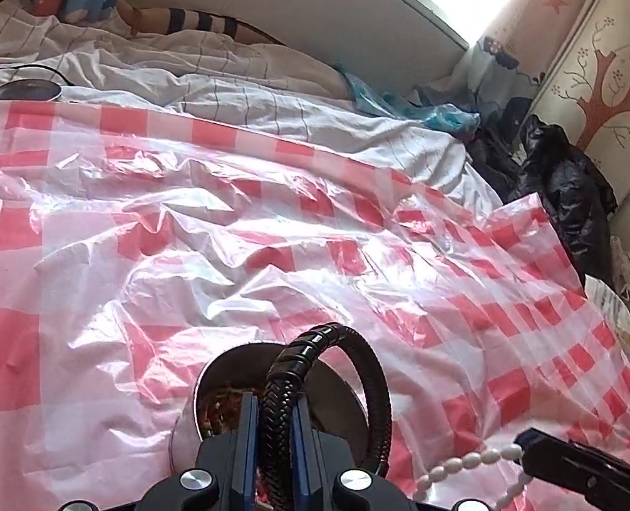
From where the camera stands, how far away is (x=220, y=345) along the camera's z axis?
249 millimetres

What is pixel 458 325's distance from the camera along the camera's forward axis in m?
0.387

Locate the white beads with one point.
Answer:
(468, 462)

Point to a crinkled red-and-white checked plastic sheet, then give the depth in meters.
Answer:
[20,251], 0.189 meters

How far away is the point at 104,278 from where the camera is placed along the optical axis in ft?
0.721

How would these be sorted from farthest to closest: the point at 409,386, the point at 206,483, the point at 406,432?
1. the point at 409,386
2. the point at 406,432
3. the point at 206,483

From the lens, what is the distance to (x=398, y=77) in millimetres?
1227

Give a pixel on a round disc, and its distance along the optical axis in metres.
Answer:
[27, 90], 0.365 metres

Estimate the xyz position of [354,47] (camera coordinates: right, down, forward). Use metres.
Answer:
(0.139, -0.651, 1.081)

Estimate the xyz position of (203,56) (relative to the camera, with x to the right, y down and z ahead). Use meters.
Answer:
(-0.207, -0.406, 0.677)

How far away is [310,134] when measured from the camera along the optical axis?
66.9cm

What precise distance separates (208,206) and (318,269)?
0.122 m

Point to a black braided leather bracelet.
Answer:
(321, 395)

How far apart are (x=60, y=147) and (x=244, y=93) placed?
402 mm

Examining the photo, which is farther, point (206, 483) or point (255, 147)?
point (255, 147)

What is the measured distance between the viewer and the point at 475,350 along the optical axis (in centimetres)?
37.4

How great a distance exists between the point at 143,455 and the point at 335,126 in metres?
0.666

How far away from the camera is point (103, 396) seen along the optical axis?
0.169m

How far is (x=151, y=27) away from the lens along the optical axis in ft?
2.258

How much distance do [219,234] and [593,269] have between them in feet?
3.019

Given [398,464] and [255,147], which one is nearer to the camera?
[398,464]
